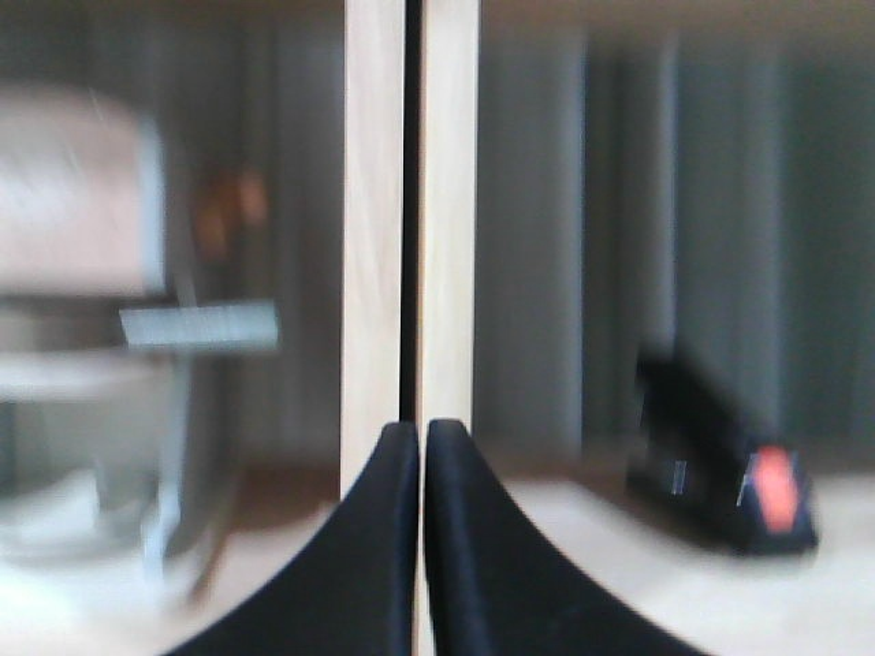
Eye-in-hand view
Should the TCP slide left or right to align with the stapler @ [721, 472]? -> right
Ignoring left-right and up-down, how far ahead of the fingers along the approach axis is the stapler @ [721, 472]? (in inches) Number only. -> 8.1
